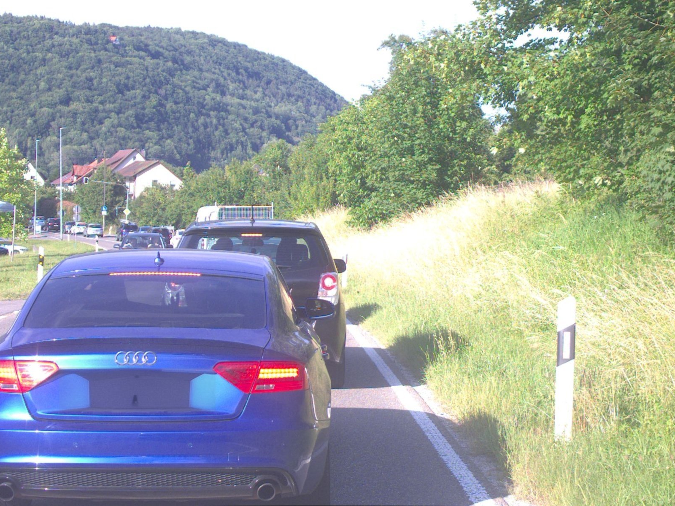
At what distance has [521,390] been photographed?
11732mm

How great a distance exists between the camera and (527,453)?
9400mm

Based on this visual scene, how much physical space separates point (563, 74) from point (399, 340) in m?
6.34

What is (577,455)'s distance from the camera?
29.8ft

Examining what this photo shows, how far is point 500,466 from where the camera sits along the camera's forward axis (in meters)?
9.57

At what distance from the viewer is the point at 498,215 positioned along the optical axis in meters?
44.3

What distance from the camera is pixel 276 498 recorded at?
6.59m

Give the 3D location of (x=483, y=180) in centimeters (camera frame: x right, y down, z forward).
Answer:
(592, -293, 5880)

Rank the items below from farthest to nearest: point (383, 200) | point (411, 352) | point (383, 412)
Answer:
point (383, 200), point (411, 352), point (383, 412)

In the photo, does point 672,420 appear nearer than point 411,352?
Yes

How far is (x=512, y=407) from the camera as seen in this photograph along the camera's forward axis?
11.0 m

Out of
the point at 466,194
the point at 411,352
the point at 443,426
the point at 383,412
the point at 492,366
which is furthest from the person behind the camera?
the point at 466,194

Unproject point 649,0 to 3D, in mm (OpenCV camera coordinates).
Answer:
(4931, -3955, 22853)

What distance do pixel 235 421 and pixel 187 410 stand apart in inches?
14.8

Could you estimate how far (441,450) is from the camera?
33.1ft

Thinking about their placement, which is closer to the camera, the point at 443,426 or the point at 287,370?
the point at 287,370

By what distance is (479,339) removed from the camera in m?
16.6

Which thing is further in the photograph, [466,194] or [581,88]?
[466,194]

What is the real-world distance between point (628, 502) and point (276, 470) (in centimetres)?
194

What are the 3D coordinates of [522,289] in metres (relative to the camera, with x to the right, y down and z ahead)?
(2.82, 0.55, 22.03)

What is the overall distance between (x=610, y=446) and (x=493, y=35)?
1882 centimetres

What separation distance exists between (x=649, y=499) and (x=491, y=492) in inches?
51.0

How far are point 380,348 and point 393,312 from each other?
5711 millimetres
